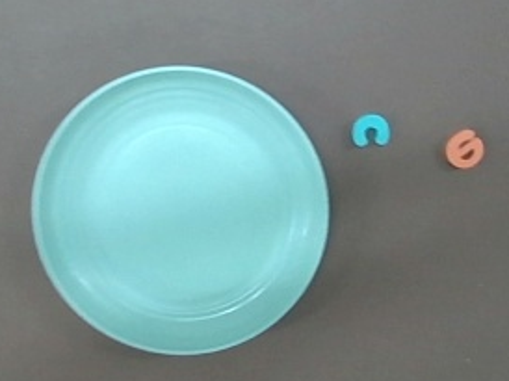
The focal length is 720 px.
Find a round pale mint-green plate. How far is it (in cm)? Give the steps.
Location: (181, 197)
Edge pixels: (32, 210), (327, 210)
Span in the image = 327 - 32 = 295 px
True span ≈ 19.7 cm
Distance = focal length · true span / span in the image = 720 · 19.7 / 295 = 48.1 cm
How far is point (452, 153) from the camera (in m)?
0.498
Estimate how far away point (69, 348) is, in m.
0.529
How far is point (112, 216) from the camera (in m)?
0.503
